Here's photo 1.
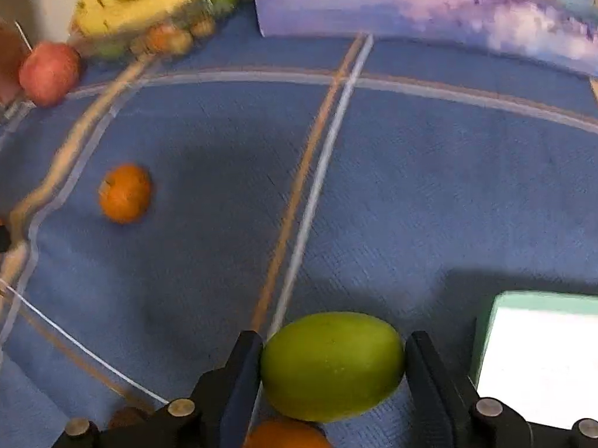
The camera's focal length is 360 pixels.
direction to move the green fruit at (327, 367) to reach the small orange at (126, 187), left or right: left
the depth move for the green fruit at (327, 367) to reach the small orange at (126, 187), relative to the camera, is farther
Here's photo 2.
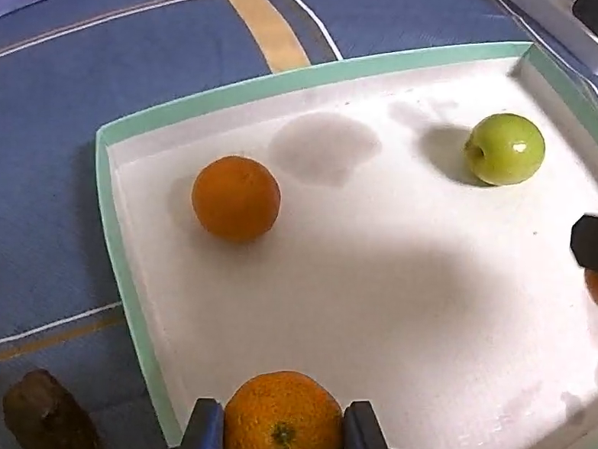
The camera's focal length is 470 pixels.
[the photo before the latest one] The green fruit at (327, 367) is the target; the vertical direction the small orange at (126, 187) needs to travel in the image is down.
